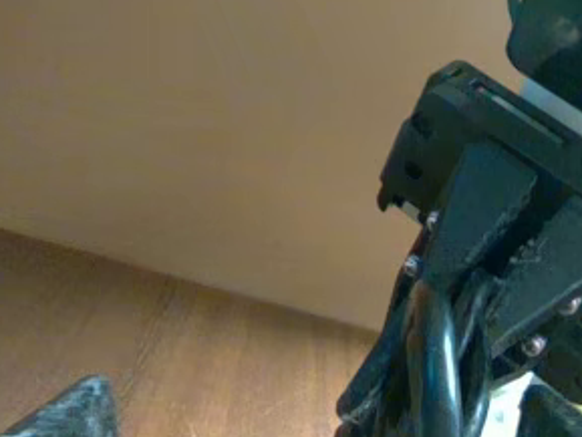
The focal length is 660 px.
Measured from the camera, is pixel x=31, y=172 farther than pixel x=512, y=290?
Yes
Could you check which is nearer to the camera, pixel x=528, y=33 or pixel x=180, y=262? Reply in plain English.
Pixel x=528, y=33 is in front.
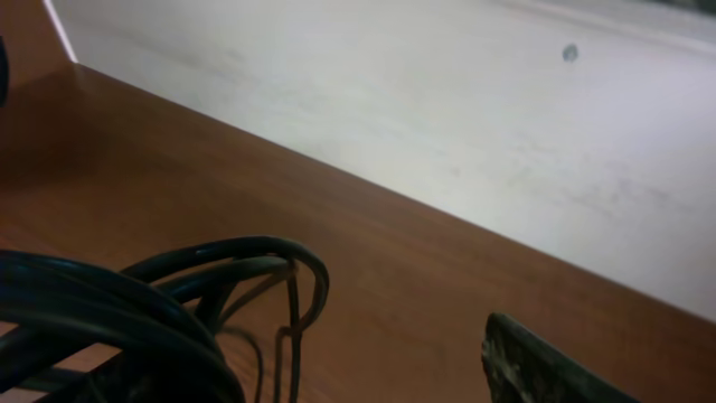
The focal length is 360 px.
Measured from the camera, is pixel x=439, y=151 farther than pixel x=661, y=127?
Yes
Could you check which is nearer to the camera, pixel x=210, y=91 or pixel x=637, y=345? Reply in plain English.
Pixel x=637, y=345 is in front.
